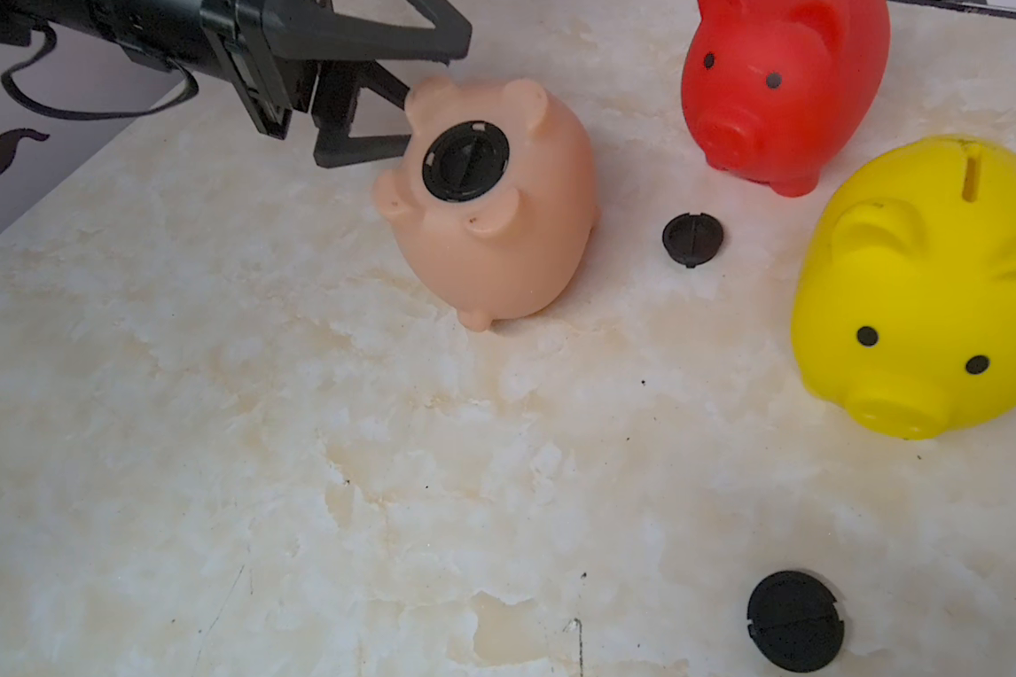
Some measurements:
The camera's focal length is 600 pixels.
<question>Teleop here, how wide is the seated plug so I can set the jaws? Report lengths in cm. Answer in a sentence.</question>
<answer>It measures about 4.4 cm.</answer>
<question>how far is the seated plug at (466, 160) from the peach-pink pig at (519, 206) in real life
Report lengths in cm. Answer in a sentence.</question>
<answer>My estimate is 4.0 cm.</answer>
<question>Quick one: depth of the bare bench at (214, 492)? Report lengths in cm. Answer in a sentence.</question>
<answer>Its depth is about 33.4 cm.</answer>
